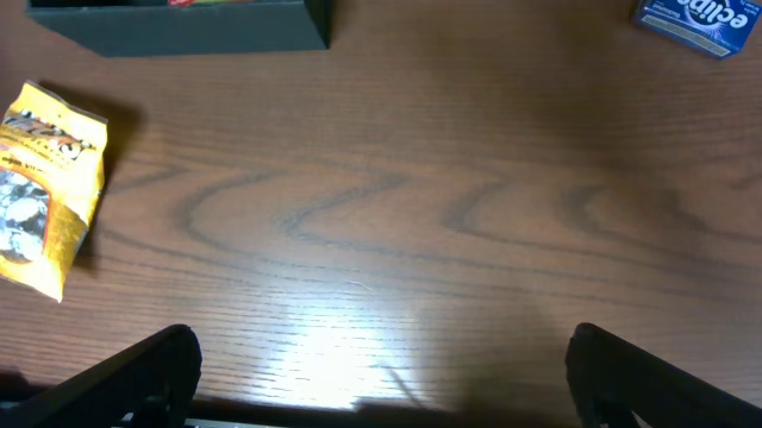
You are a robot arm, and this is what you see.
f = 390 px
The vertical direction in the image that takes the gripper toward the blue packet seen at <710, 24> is up.
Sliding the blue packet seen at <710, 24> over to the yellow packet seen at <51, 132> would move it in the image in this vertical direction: down.
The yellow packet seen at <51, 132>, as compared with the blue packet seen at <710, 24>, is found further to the left in the image.
